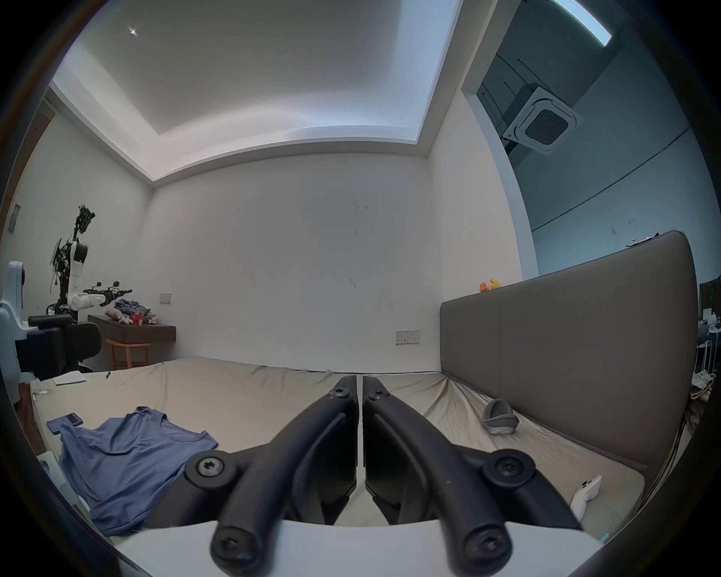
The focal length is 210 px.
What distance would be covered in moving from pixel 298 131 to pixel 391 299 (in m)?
1.85

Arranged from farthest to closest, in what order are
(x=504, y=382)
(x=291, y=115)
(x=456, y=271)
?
(x=291, y=115) > (x=456, y=271) > (x=504, y=382)

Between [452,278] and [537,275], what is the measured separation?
69.0 centimetres

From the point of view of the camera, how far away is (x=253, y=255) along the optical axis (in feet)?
5.10

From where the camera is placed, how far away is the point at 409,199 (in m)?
1.68

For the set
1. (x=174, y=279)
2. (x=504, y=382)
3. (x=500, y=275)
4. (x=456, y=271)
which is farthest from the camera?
(x=174, y=279)

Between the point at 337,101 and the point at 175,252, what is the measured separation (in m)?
2.21

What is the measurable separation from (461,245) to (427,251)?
1.218ft

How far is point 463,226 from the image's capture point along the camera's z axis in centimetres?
122.0

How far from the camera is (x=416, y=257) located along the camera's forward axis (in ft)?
5.23

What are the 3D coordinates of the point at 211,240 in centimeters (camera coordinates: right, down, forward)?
(-132.9, -42.2, 156.3)

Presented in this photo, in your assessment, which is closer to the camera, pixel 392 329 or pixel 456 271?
pixel 456 271

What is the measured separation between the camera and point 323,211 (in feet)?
5.35

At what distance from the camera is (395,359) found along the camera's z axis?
1.47 meters

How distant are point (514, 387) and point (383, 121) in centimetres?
240.4

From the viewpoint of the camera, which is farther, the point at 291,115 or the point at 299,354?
the point at 291,115

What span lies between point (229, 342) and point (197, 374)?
0.49 metres

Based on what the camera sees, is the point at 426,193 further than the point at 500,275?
Yes

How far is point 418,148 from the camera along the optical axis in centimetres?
164.7

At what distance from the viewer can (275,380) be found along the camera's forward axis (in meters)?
1.14

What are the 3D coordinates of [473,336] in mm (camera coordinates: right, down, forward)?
(582, 245, 981)

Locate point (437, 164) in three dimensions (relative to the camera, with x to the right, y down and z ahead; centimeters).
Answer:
(65.3, -105.8, 154.2)

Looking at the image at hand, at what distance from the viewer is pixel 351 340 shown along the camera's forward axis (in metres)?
1.48
